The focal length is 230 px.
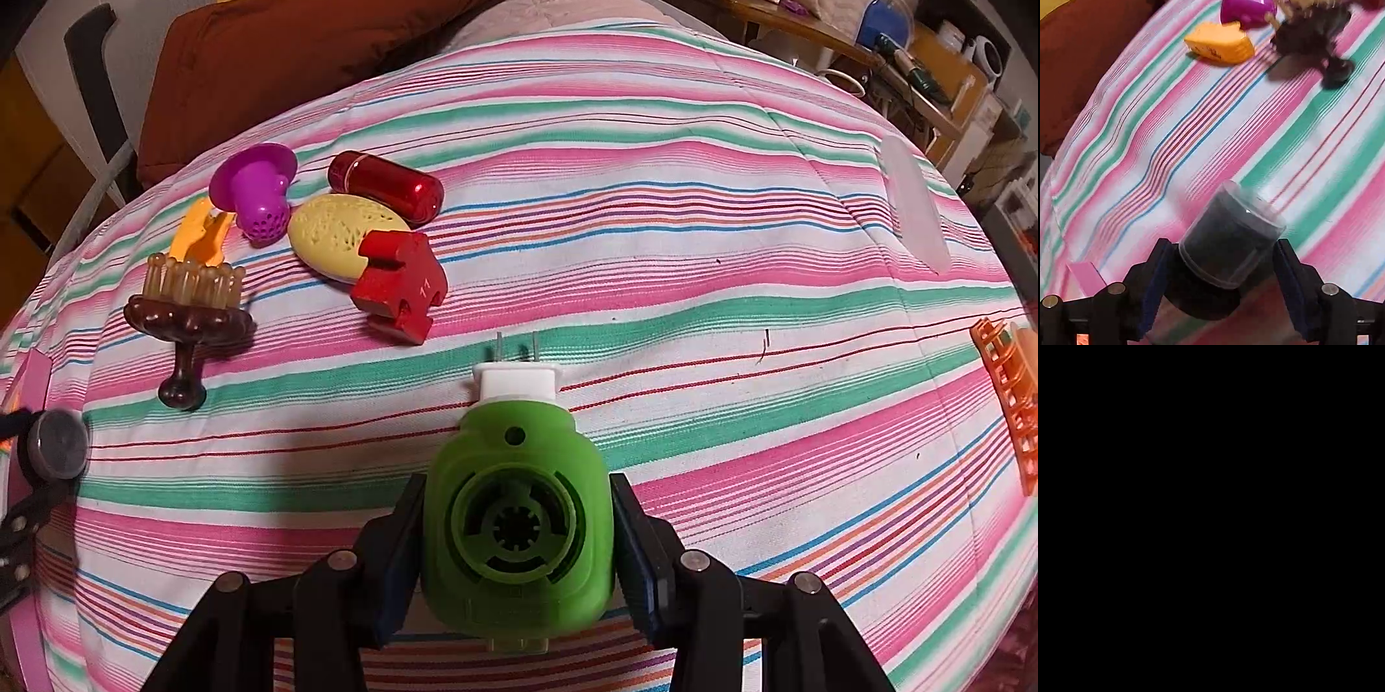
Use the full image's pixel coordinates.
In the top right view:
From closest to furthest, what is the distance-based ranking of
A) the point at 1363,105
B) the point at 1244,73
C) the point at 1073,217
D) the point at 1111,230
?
the point at 1363,105 → the point at 1244,73 → the point at 1111,230 → the point at 1073,217

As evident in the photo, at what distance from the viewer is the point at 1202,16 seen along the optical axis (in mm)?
232

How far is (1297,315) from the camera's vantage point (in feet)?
0.226

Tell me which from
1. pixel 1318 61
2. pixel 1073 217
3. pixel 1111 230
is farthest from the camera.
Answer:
pixel 1073 217

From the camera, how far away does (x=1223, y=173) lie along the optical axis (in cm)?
16.3

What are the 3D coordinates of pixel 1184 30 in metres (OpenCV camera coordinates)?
(-0.035, -0.169, 0.239)

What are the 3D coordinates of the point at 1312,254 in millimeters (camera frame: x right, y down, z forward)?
(57, 47, 120)

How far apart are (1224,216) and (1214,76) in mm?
137

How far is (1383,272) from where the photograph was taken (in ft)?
0.316

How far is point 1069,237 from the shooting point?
23.1cm

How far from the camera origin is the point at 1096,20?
30.6 centimetres

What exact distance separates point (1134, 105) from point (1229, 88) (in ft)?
0.363

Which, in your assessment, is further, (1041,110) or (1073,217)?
(1041,110)

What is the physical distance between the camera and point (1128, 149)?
0.223m

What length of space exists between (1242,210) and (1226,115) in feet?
0.313

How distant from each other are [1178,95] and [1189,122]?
0.118ft

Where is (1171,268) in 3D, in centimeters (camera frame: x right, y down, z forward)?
(-2.1, 4.8, 11.0)

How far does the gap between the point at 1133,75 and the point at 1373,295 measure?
30.9 cm

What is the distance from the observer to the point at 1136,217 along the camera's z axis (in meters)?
0.195

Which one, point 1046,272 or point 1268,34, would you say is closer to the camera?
point 1268,34

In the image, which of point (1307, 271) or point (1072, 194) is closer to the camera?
point (1307, 271)

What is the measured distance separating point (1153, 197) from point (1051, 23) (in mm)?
414

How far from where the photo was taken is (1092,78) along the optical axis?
13.77 inches
